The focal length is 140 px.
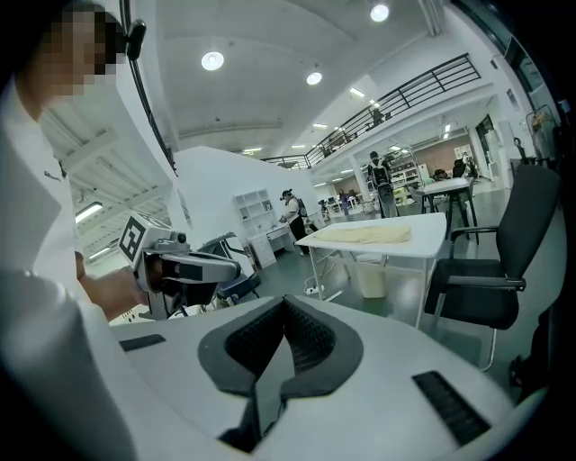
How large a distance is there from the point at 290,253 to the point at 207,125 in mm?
6763

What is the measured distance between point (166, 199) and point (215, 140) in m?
6.096

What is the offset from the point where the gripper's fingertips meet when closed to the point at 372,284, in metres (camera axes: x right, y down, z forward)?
(0.851, 0.508, 1.029)

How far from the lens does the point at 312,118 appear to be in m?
6.029

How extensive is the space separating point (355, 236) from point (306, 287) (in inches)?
50.46

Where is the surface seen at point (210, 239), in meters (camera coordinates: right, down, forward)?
(-1.898, 0.299, 3.190)

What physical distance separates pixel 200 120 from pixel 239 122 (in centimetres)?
200.9

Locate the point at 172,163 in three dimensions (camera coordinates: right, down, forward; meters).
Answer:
(-3.090, -1.750, 2.896)

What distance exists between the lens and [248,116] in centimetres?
553.2

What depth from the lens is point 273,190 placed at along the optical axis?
402.8 cm

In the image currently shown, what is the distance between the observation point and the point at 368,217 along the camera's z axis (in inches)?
169.89

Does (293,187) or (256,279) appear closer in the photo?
(256,279)

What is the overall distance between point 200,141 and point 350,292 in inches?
335.36

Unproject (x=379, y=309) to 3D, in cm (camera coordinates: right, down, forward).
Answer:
(87.0, 75.9, 100.0)

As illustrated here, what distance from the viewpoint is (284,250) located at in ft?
13.622

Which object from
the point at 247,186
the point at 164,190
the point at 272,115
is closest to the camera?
the point at 164,190

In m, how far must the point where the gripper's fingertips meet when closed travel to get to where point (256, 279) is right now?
2.606

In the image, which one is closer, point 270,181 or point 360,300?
point 360,300

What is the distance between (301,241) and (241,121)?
734.6 centimetres

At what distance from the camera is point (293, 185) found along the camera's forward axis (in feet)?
14.639

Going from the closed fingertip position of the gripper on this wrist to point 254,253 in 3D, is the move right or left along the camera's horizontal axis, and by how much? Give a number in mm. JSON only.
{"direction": "left", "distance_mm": 761}

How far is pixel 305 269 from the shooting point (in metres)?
2.483

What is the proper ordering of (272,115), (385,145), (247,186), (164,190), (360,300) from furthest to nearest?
(272,115), (385,145), (247,186), (164,190), (360,300)

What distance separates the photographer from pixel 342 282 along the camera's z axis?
1653 millimetres

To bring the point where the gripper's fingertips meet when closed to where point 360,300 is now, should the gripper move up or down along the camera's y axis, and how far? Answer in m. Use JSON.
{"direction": "down", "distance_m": 0.710}

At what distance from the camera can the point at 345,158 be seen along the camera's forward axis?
5163 millimetres
